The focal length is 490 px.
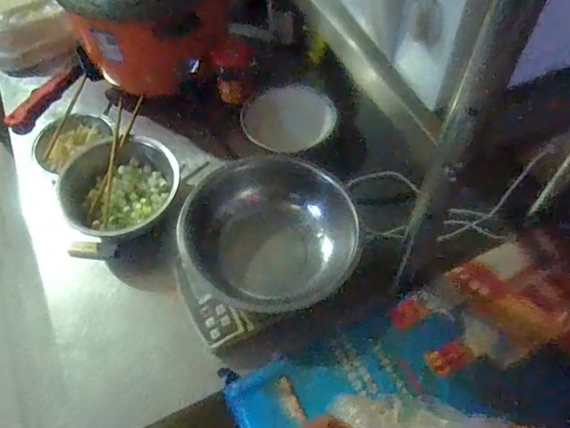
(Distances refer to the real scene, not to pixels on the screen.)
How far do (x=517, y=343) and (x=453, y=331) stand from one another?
3.01 inches

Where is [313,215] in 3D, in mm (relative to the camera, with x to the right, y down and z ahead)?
(42, 1, 707)

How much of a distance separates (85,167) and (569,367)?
721mm

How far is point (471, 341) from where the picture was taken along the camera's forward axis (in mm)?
611

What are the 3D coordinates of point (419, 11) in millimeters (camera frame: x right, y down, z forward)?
(119, -179, 433)

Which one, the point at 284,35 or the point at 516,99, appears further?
the point at 284,35

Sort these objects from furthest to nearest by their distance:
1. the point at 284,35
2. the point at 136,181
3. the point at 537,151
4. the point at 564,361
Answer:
1. the point at 284,35
2. the point at 136,181
3. the point at 537,151
4. the point at 564,361

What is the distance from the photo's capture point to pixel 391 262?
66.3 cm

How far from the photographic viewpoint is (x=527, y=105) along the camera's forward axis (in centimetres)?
67.0

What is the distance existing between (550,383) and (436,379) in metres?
0.13

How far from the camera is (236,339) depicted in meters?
0.66

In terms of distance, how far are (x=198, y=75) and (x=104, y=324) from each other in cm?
45.5

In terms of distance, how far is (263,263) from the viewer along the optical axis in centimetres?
68.4

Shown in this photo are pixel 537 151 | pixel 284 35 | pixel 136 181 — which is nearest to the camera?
pixel 537 151

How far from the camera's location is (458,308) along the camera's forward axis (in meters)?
0.63

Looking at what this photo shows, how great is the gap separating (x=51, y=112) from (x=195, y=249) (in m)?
0.47

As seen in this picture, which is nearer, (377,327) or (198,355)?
(377,327)

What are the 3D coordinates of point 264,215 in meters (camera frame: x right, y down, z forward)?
(-0.029, 0.001, 0.700)

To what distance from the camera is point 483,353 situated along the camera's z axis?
603 millimetres

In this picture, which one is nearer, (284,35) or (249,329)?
(249,329)

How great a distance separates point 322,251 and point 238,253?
4.65 inches

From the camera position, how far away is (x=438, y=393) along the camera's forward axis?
0.57 m

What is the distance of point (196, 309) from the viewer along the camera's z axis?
0.69 meters
